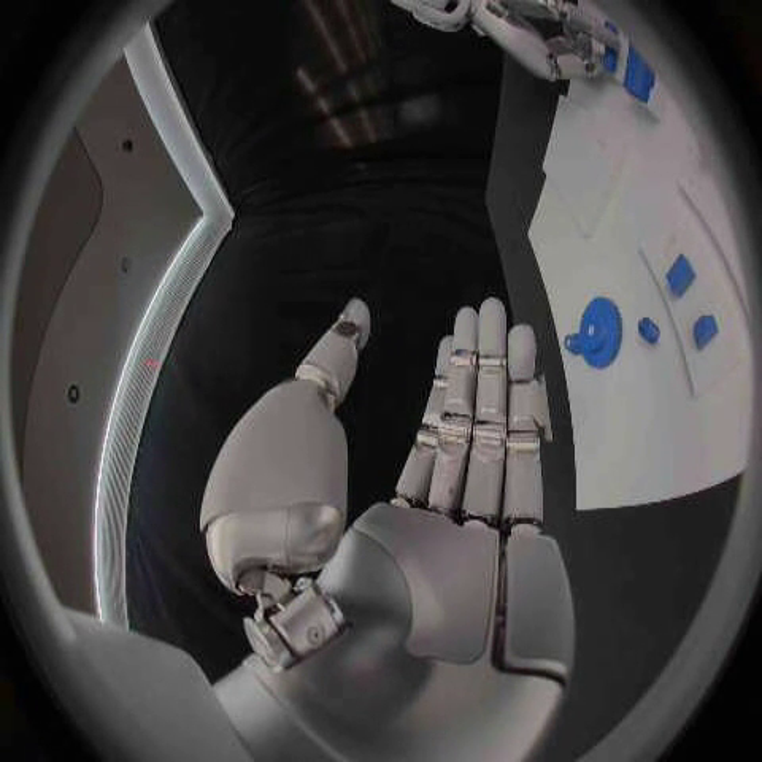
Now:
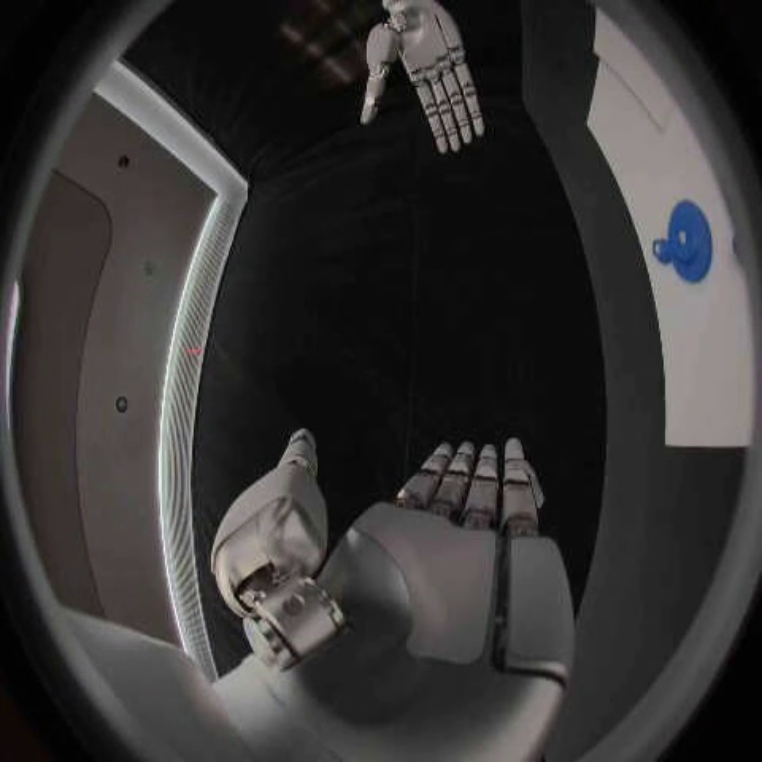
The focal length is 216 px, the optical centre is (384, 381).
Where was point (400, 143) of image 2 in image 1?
[377, 216]
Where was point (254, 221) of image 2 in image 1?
[232, 253]
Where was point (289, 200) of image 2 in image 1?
[268, 243]
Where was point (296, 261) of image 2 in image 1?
[264, 305]
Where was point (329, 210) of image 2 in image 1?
[302, 264]
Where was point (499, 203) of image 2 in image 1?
[455, 288]
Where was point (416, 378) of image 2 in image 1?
[362, 440]
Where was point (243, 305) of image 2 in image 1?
[207, 333]
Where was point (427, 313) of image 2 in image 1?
[378, 381]
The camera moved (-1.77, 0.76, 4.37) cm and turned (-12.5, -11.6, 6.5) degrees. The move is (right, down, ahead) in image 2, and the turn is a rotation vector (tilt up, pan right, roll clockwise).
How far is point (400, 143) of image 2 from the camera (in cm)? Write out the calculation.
Same point in image 1: (377, 216)
Lens distortion: too large to triangulate
Estimated depth ≈ 71.6 cm
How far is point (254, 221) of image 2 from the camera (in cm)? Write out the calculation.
Same point in image 1: (232, 253)
Lens distortion: too large to triangulate
Estimated depth ≈ 105.8 cm
